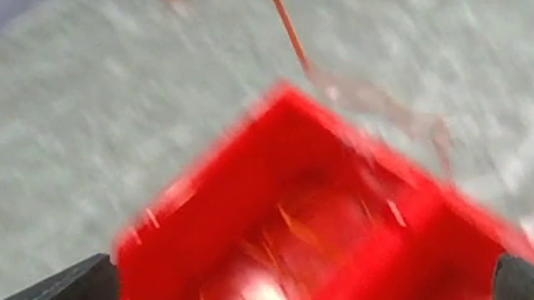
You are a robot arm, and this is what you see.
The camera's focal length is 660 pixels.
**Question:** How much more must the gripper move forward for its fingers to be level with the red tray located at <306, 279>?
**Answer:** about 14.5 centimetres

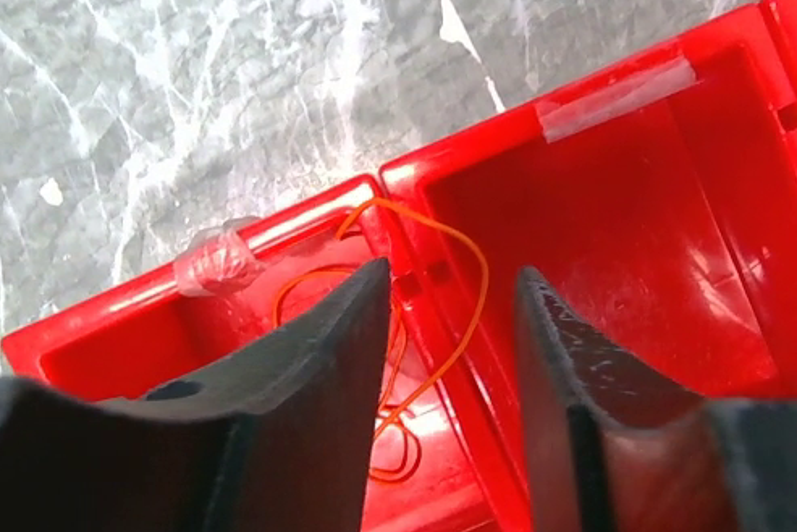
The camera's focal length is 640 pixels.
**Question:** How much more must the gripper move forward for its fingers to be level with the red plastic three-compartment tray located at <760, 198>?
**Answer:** about 5.8 centimetres

